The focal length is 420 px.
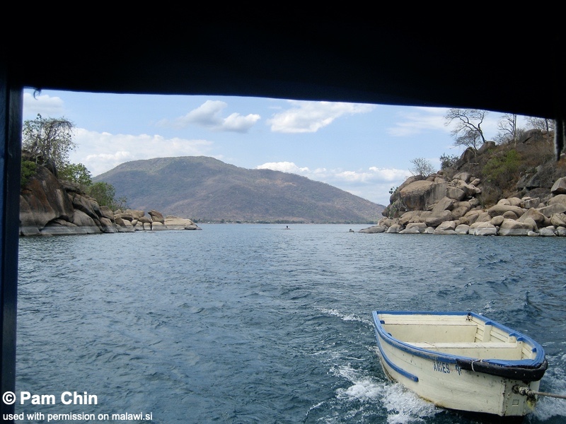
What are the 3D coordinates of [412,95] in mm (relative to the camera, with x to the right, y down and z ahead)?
(789, -716, 2543)

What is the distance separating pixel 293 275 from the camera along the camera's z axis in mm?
26266

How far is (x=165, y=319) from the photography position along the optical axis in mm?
15227

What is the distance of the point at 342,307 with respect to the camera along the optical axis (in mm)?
16828

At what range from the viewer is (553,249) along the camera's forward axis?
34.7m

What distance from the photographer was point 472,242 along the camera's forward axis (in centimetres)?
4347

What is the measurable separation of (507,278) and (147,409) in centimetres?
2097

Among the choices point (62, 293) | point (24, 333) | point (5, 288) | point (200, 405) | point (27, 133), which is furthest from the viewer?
point (27, 133)

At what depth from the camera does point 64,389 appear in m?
9.41

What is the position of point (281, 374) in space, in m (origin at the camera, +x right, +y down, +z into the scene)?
(-0.04, 3.98, 10.20)

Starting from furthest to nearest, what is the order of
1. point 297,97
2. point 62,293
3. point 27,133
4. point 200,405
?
point 27,133 → point 62,293 → point 200,405 → point 297,97

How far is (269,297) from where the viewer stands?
19.3 meters

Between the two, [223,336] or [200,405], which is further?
[223,336]

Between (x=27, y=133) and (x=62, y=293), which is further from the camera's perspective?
(x=27, y=133)

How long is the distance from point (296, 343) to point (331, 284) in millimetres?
10339

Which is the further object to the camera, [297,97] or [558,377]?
[558,377]

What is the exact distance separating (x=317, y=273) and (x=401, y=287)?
6935mm

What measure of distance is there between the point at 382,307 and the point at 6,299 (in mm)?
16067

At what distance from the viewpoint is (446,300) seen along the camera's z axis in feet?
58.9

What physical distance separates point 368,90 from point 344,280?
2213 cm

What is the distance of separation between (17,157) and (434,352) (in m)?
7.56

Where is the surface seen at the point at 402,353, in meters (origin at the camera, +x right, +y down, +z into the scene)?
(2.44, 2.91, 8.52)

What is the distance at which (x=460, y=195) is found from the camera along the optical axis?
63.3 m
